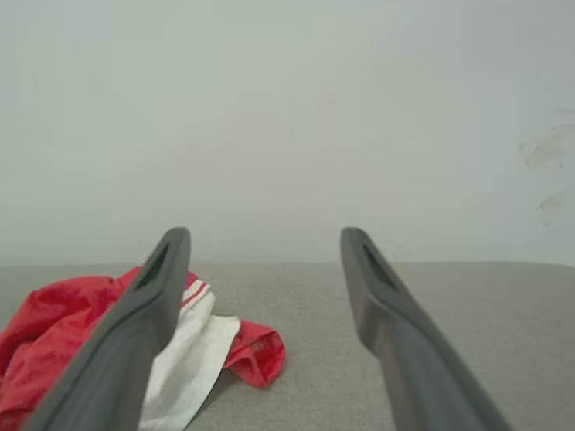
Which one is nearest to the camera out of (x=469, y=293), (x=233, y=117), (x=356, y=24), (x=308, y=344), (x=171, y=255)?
(x=171, y=255)

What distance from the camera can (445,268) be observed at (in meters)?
0.499

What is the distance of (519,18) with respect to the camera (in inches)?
22.20

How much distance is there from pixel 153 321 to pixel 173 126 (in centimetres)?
61.8

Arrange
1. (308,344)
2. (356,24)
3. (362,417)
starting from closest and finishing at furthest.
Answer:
(362,417), (308,344), (356,24)

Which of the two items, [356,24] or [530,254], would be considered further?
[530,254]

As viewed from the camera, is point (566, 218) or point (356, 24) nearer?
point (356, 24)

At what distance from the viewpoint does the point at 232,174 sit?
0.670m

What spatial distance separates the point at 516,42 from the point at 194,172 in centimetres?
54.8

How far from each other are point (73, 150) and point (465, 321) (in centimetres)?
68.4

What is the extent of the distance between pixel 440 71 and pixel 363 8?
15.1cm

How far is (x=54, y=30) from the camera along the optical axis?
0.607m

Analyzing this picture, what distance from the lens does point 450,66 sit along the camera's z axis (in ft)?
1.939

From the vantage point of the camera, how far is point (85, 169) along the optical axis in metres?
0.685

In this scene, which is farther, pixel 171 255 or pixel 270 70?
pixel 270 70

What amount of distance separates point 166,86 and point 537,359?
0.618m

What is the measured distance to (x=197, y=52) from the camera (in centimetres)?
60.6

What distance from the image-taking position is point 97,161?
67.9 cm

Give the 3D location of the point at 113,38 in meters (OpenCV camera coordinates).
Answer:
(-0.291, -0.297, 0.606)

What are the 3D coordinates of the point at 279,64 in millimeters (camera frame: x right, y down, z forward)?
(-14, -243, 605)

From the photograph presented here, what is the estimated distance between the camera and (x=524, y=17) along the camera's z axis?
0.563 meters

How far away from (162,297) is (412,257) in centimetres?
66.8

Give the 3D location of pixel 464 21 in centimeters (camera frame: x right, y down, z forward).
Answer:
(26.1, -28.7, 57.0)
